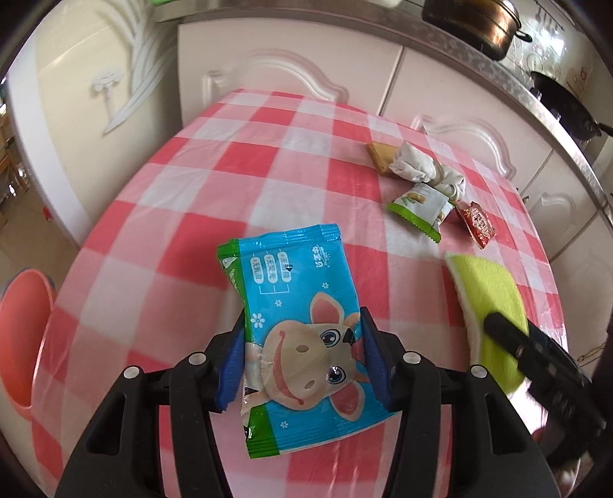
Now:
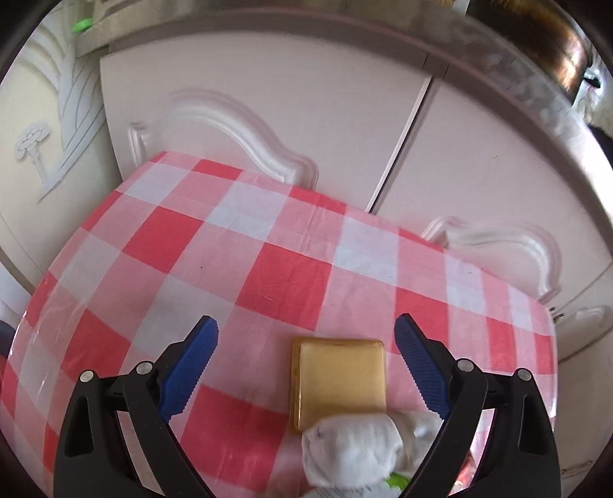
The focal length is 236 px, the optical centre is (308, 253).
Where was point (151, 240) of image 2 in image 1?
[268, 117]
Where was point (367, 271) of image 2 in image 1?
[387, 132]
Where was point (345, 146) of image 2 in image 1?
[363, 80]
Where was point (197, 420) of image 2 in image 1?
[333, 170]
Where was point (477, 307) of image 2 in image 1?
[451, 157]
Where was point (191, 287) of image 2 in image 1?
[306, 130]
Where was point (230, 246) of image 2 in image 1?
[317, 119]
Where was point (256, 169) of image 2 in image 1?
[312, 95]
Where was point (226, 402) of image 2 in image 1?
[345, 164]
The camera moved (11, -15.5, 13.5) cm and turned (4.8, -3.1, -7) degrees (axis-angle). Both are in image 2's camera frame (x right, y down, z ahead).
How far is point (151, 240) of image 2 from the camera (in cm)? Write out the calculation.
In image 1: (268, 117)
Lens distortion: too large to triangulate
Estimated depth ≈ 16.0 cm
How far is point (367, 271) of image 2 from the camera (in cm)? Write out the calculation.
In image 1: (387, 132)
Lens distortion: too large to triangulate
Estimated depth ≈ 18.2 cm
